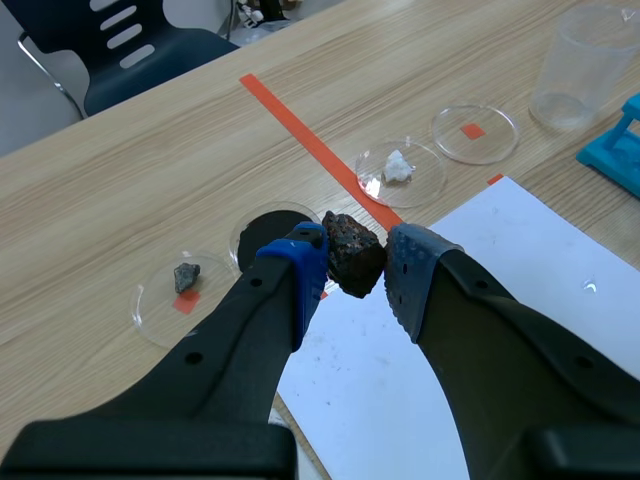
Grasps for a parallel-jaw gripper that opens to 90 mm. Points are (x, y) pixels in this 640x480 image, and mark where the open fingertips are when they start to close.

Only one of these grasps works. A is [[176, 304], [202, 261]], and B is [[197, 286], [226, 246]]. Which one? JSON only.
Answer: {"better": "A", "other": "finger_hits_object"}

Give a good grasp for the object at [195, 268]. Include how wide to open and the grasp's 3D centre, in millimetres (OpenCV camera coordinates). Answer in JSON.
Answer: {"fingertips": [[169, 283], [212, 282]], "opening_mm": 40, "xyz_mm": [-117, 31, 346]}

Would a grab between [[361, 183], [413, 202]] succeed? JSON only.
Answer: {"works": false, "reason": "misses"}

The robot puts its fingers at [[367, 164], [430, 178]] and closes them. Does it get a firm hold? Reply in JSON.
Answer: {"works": true}

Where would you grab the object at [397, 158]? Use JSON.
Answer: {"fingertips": [[376, 165], [420, 176]]}

